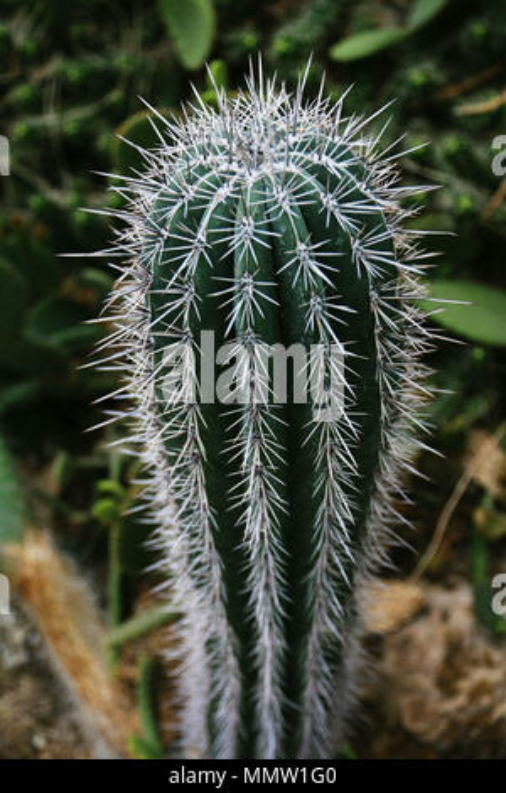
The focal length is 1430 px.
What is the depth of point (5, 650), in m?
1.20
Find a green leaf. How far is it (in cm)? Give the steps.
Pixel: (366, 44)
Edge pixels: (329, 54), (405, 31)
Size in the image = √((405 - 329)² + (54 - 31)²) = 79 px
Real size ≈ 6.6 cm
Distance = focal length × real size / size in the image = 1430 × 6.6 / 79 = 119.5 cm
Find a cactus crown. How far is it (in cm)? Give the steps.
Pixel: (263, 463)
Edge pixels: (269, 83), (274, 756)
Size in the image = √((274 - 269)² + (756 - 83)²) = 673 px
Real size ≈ 40.1 cm
Distance = focal length × real size / size in the image = 1430 × 40.1 / 673 = 85.2 cm
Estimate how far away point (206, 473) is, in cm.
86.3
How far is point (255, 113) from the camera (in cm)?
83.9
